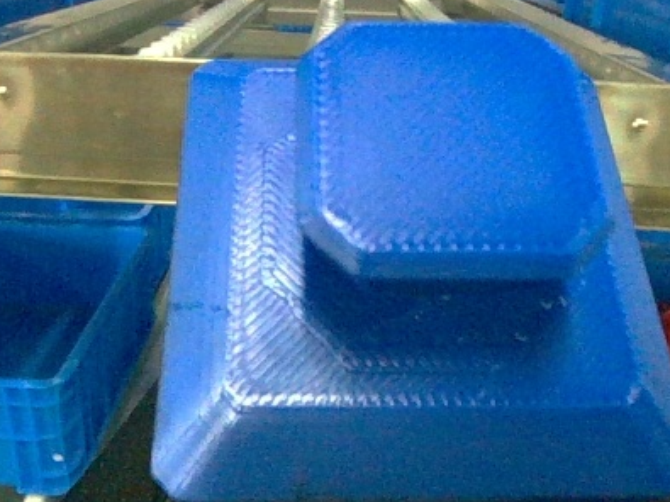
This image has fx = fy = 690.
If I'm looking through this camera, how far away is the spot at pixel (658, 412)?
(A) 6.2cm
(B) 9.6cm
(A) 6.2cm

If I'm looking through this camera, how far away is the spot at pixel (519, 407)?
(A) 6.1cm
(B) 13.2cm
(A) 6.1cm

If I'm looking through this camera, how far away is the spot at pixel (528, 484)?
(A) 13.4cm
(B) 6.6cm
(B) 6.6cm

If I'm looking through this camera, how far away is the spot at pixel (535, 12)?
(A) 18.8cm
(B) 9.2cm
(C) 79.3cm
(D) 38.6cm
(C) 79.3cm

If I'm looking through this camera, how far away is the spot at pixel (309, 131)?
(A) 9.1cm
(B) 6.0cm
(B) 6.0cm

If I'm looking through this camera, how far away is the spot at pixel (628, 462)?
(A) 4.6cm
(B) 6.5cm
(B) 6.5cm

